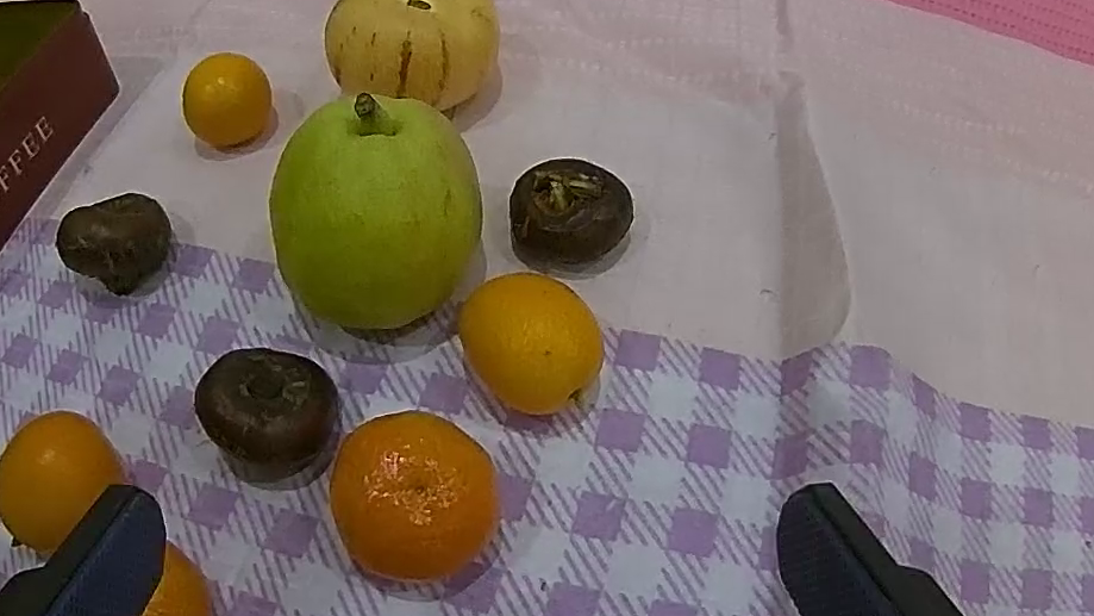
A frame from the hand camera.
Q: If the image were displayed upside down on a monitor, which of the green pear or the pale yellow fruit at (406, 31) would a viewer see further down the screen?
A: the pale yellow fruit
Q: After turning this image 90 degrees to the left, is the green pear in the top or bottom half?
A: bottom
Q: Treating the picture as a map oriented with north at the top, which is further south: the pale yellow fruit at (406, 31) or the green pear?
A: the green pear
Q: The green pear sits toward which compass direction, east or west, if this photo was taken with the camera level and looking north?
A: west
